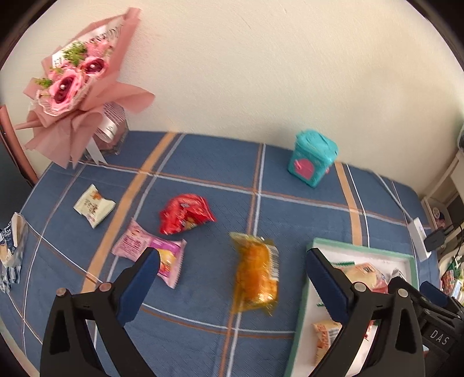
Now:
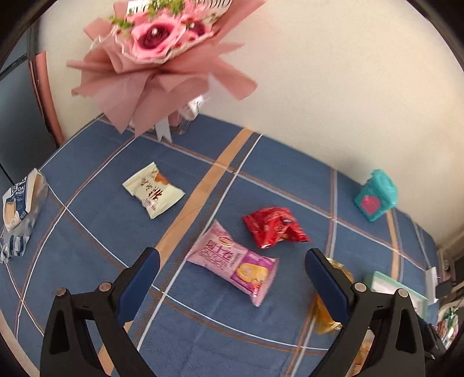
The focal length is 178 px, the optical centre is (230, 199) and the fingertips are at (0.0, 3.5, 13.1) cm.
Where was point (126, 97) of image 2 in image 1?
[59, 140]
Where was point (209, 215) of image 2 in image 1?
[132, 216]
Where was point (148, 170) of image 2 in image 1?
[89, 192]
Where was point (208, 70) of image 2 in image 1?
[103, 102]
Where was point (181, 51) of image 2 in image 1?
[80, 96]
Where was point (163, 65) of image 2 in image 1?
[77, 108]
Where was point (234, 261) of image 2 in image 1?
[142, 248]
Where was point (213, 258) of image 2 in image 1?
[128, 249]
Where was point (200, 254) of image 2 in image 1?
[121, 247]
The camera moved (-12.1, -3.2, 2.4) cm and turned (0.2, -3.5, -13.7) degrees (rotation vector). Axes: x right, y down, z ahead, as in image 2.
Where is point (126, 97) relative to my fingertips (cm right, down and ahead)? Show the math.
Same point in image 1: (59, 140)
Lens distortion: too large to triangulate
Depth by eye: about 19.5 cm
Right of the camera: about -15.3 cm
Down from the camera: about -14.9 cm
Offset = (right, down, depth) - fingertips = (-15.3, -14.9, 19.5) - (0.0, 3.5, 13.1) = (-15.3, -18.4, 6.4) cm
Is that point where the fingertips would close? no
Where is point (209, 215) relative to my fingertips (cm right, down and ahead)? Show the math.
Same point in image 1: (132, 216)
Lens distortion: too large to triangulate
Depth by eye: about 25.6 cm
Right of the camera = (x - centre x) * depth / focal length = (209 - 230) * 25.6 / 178 = -3.0 cm
Down from the camera = (y - centre y) * depth / focal length = (215 - 199) * 25.6 / 178 = 2.3 cm
Offset = (right, down, depth) - fingertips = (-3.0, 2.3, 25.6) - (0.0, 3.5, 13.1) = (-3.0, -1.2, 12.5) cm
Is that point where the fingertips would close? no
